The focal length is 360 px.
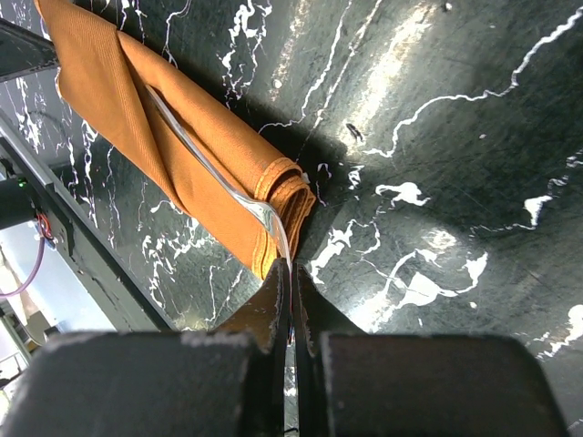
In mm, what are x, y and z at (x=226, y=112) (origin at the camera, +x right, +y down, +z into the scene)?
(-37, -59, 190)

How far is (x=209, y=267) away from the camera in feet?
0.929

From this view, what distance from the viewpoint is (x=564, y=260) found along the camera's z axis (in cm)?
12.6

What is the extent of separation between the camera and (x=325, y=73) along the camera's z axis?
0.516 ft

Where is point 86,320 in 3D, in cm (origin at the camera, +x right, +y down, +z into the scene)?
(-36.1, 17.0, 61.0)

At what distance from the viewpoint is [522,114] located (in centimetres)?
11.8

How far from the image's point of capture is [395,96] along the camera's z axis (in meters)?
0.142

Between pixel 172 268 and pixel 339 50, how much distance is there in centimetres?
24.8

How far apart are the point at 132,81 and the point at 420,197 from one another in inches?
7.48

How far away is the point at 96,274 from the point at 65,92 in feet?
0.885

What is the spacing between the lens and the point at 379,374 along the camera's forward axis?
3.2 cm

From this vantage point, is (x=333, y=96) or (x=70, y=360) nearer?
(x=70, y=360)

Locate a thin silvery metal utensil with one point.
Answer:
[257,209]

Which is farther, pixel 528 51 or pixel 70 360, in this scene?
pixel 528 51

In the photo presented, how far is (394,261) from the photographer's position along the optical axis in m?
0.171

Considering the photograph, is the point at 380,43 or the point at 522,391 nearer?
the point at 522,391

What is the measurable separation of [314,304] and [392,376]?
6.5 cm

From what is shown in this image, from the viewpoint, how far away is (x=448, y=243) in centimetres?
15.1
